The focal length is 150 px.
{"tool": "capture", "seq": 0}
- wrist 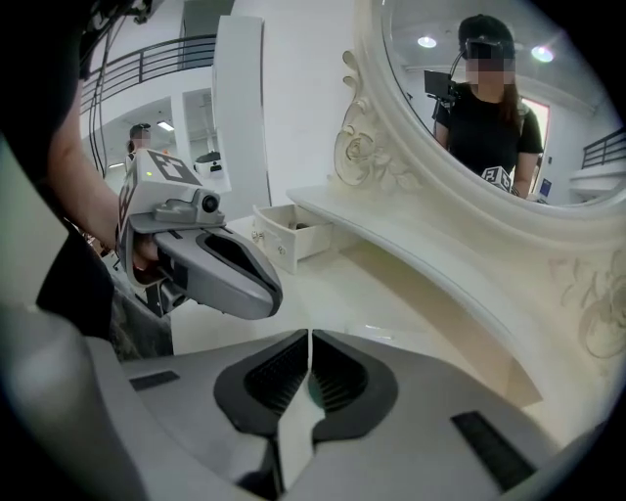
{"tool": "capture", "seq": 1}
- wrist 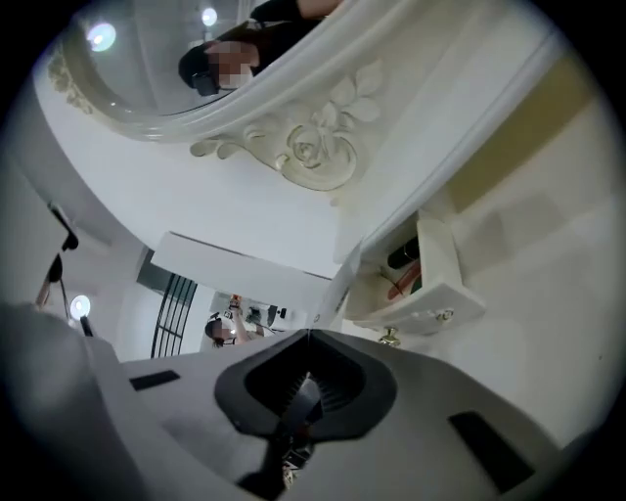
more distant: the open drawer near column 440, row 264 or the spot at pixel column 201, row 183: spot at pixel column 201, row 183
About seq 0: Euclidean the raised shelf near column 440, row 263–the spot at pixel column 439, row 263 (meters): 0.002
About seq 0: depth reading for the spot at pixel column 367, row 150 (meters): 0.242
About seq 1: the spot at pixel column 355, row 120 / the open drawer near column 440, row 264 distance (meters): 0.191
